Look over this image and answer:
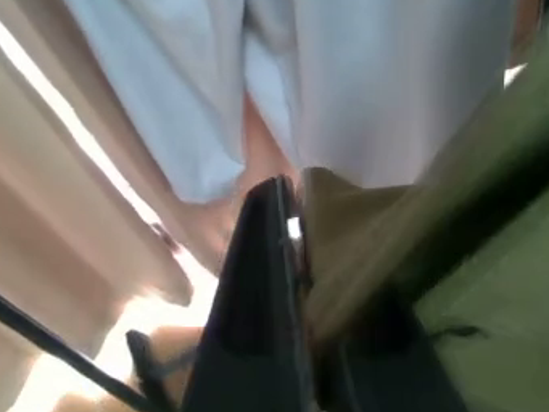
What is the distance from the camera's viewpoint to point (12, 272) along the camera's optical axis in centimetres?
69.5

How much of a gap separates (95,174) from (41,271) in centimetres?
18.2

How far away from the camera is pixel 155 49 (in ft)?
1.873

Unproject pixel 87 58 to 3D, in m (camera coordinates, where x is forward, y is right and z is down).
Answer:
(0.575, -0.208, -0.164)

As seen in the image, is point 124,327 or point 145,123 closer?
point 145,123

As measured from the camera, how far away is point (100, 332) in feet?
2.832

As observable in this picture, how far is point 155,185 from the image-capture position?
0.735 metres

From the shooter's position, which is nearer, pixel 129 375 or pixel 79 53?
pixel 79 53

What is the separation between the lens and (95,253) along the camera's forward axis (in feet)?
2.555

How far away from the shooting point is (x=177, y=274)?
2.851 feet

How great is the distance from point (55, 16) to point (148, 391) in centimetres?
59.2

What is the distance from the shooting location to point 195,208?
0.809 m

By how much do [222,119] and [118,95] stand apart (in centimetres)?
12.7

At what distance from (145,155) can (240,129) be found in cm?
13.9

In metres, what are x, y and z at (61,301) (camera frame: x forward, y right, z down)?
(0.778, -0.323, 0.145)

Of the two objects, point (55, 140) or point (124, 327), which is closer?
point (55, 140)

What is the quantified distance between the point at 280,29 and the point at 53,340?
428mm

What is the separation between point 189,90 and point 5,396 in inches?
23.98

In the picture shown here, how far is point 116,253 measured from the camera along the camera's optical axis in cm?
78.6

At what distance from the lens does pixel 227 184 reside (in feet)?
2.531

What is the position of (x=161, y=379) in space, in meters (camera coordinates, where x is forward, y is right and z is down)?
(0.864, -0.190, 0.291)
